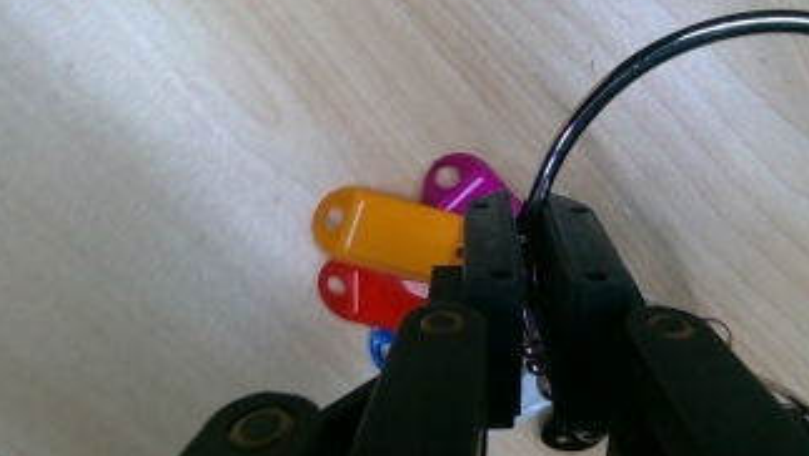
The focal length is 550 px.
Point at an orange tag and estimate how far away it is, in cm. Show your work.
Pixel: (379, 231)
Opposite edges: (379, 270), (396, 200)
Size in pixels = √((396 − 379)² + (270 − 200)²) = 72 px
Real size ≈ 2.0 cm
Depth = focal length × real size ÷ size in pixels = 550 × 2.0 ÷ 72 = 15.3 cm
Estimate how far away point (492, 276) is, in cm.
8.5
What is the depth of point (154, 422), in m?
0.170
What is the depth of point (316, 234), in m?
0.157
